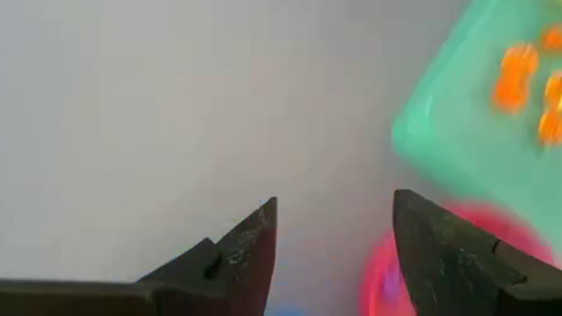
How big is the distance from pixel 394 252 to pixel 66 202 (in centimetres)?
19.9

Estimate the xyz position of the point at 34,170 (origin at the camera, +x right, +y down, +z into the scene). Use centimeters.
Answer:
(-14.2, 0.7, 22.3)

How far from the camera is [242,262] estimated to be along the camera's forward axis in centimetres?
6.8

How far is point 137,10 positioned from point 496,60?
255 mm

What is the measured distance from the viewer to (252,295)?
78 mm

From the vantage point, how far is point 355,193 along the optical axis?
0.250 meters

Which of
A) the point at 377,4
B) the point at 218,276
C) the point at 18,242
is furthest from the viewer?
the point at 377,4

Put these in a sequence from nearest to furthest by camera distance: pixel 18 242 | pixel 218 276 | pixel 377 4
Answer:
1. pixel 218 276
2. pixel 18 242
3. pixel 377 4

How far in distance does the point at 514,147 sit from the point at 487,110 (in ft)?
0.111

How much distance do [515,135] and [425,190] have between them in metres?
0.084

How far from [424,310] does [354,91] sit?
0.624ft

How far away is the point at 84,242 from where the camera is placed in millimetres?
223

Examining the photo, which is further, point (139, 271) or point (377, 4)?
point (377, 4)

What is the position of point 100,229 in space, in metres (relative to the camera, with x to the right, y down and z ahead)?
(-0.105, 0.041, 0.225)

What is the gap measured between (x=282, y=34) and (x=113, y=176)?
0.138 meters

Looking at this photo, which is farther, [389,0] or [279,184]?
[389,0]

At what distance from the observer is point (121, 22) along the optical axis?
0.237 m

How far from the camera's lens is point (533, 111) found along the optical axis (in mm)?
276

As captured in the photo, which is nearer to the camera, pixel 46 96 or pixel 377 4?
pixel 46 96

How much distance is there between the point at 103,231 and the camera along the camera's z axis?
0.225 metres

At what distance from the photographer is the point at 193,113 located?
239mm

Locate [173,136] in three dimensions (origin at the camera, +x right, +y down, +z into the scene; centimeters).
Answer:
(-6.6, -1.4, 23.6)

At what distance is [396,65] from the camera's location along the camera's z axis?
0.263 metres
